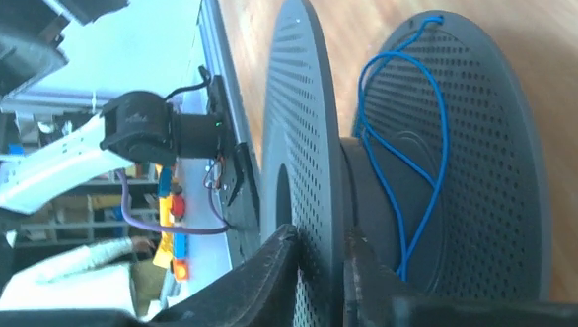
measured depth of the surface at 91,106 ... 0.905 m
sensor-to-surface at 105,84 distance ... 0.897 m
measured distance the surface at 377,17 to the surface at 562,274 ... 0.195 m
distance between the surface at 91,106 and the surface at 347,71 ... 0.737 m
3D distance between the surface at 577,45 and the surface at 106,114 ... 0.527 m
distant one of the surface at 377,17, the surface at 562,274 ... the surface at 377,17
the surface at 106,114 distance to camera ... 0.558 m
